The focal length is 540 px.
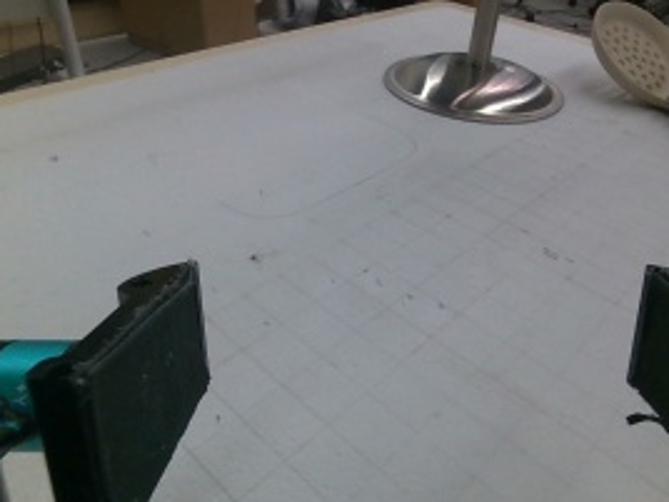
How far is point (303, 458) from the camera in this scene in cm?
17.4

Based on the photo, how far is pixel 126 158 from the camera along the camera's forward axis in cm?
32.9

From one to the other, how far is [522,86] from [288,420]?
1.178 feet

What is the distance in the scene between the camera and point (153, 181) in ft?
1.01

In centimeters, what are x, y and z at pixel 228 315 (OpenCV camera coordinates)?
(-4.3, 2.7, 22.6)

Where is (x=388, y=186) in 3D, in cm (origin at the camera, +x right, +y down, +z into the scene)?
(3.2, -3.8, 31.5)

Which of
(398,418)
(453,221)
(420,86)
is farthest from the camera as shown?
(420,86)

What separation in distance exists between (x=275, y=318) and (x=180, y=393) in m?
0.14

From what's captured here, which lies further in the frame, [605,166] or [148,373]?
[605,166]

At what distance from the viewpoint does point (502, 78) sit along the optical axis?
17.40 inches

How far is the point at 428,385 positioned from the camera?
19.9cm

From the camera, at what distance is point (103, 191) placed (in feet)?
0.98

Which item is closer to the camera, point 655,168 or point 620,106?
point 655,168

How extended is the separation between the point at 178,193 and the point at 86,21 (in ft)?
7.93

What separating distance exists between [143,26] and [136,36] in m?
0.09

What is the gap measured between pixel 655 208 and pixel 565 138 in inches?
3.66

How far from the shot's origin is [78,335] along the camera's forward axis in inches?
8.47

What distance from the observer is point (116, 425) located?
0.07 meters

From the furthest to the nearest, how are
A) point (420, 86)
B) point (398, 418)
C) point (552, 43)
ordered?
1. point (552, 43)
2. point (420, 86)
3. point (398, 418)

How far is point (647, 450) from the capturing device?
17.8 centimetres

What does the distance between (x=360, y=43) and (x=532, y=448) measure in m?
0.44

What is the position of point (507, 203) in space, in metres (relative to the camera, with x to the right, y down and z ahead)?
(0.099, -0.027, 0.305)

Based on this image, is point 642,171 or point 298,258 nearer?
point 298,258
